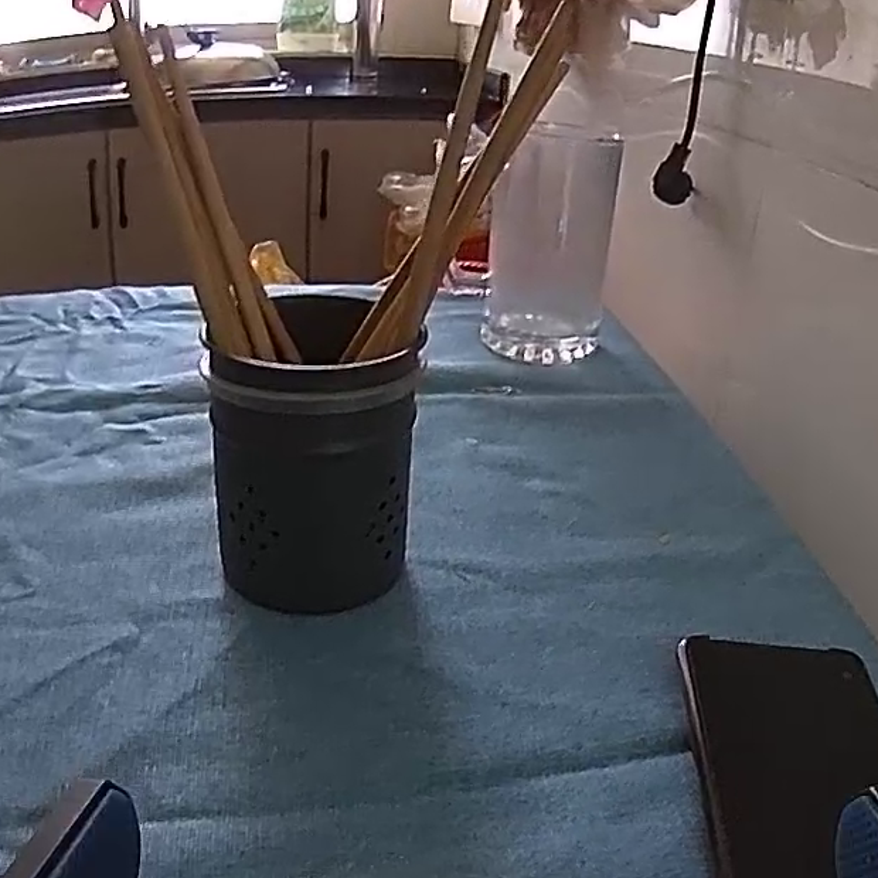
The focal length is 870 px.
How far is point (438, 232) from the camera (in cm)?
29.3
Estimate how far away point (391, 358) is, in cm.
28.1
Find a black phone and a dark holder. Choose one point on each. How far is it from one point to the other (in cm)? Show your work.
Black phone: pixel (789, 727), depth ~ 27.9 cm
Dark holder: pixel (309, 446), depth ~ 28.4 cm
Gap across the image ~ 18.7 cm
Depth gap = 28.4 - 27.9 = 0.5 cm
Distance = sqrt(gap across the image**2 + depth gap**2) = sqrt(18.7**2 + 0.5**2) = 18.7 cm
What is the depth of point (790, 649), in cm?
31.2
